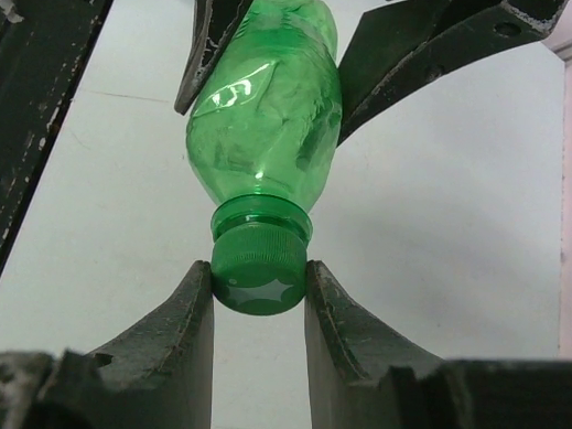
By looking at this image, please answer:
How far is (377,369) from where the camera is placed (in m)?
0.07

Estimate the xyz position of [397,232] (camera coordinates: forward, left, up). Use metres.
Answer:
(0.555, -0.127, -0.020)

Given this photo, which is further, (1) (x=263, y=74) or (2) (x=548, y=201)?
(2) (x=548, y=201)

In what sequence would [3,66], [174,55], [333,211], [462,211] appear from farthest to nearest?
[462,211], [333,211], [174,55], [3,66]

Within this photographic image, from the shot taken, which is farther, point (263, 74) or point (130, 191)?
point (130, 191)

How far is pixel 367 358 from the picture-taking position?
0.08 metres

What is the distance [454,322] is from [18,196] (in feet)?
1.61

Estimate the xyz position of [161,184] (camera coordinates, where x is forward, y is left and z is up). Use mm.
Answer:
(409, 109, 26)

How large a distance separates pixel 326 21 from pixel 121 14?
286mm

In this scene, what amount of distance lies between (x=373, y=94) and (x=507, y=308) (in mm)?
558

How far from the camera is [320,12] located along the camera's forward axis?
0.656 feet

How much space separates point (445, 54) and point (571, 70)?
33.51 inches

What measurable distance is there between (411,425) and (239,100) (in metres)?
0.14

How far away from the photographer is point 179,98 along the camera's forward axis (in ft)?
0.65

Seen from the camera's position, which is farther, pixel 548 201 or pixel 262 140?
pixel 548 201

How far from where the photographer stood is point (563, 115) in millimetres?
823

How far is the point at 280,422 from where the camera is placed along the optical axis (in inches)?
17.08

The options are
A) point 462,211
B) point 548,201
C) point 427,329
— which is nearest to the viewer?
point 427,329

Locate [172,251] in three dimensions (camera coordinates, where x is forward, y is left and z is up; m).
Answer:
(0.404, 0.098, -0.032)

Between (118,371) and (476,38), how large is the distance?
14.5cm

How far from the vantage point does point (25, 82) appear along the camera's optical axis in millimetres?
360

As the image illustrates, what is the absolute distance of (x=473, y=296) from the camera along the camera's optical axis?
0.61 m

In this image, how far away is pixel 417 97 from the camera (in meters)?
0.62
